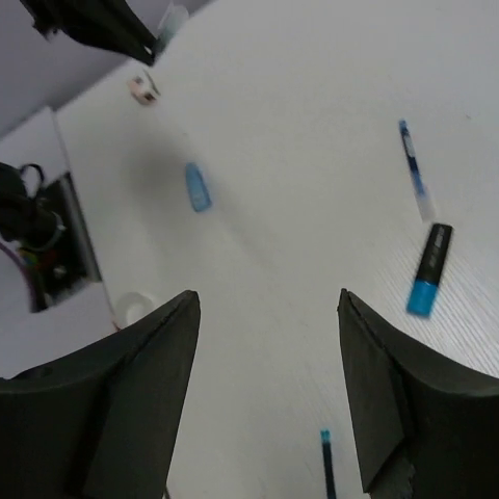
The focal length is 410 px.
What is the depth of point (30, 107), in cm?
77.9
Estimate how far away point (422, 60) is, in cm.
55.4
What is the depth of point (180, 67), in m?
0.71
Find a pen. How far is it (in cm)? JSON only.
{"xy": [425, 207], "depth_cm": 47.7}
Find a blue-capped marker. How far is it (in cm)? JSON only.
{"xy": [432, 262], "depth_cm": 43.8}
